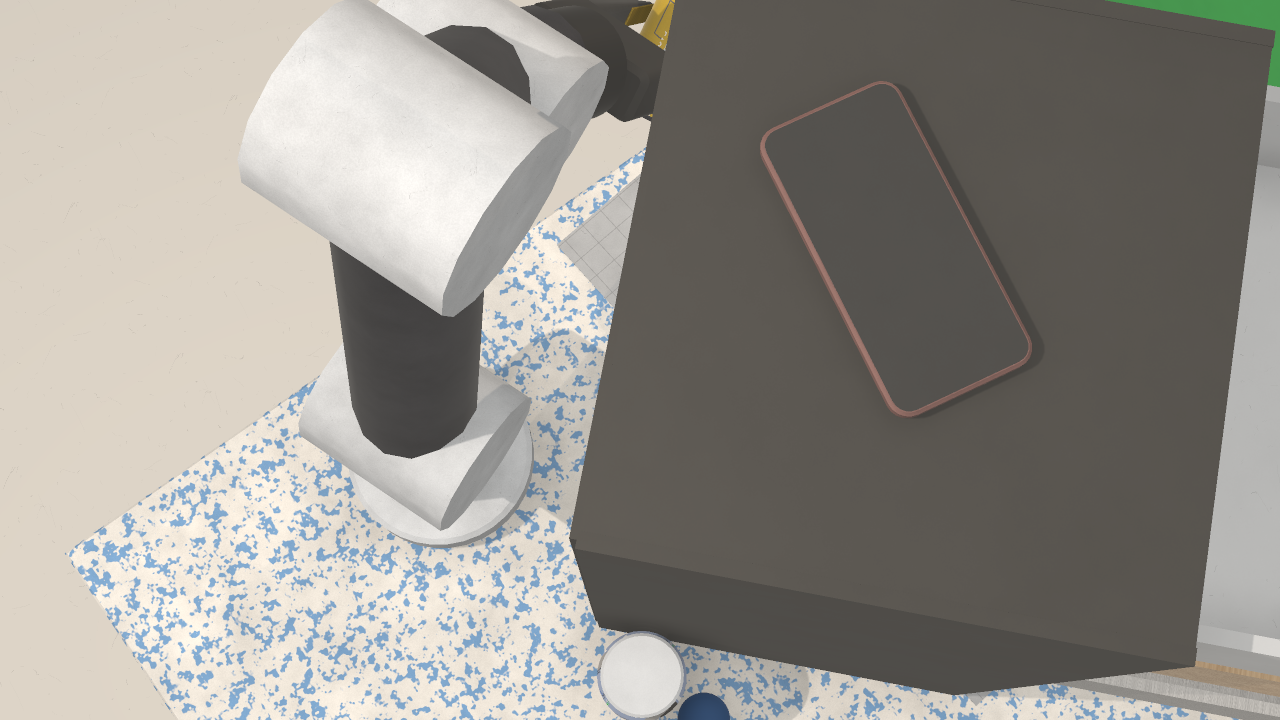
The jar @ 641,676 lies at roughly 4.2 feet from the camera.
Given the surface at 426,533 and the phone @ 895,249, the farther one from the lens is the surface at 426,533.
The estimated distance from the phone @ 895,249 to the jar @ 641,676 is 1.7 feet.
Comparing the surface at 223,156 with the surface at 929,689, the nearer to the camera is the surface at 929,689.
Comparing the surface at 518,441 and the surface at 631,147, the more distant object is the surface at 631,147.
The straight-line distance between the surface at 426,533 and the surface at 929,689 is 1.3 feet.
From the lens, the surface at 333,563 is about 4.7 feet away.
